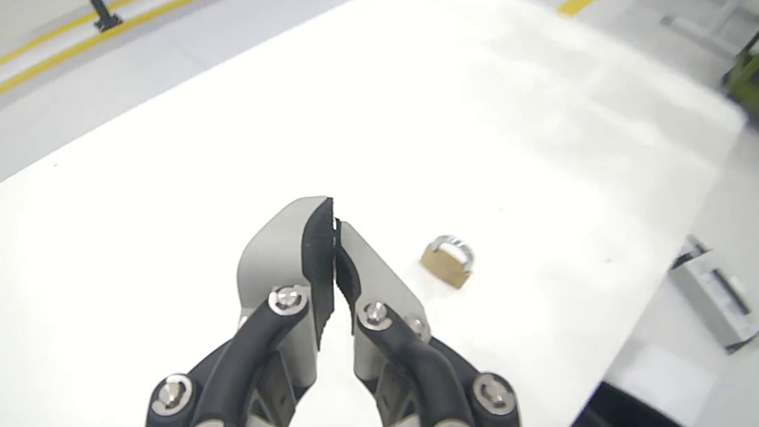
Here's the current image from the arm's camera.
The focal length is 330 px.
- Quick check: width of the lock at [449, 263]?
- ~4.3 centimeters.
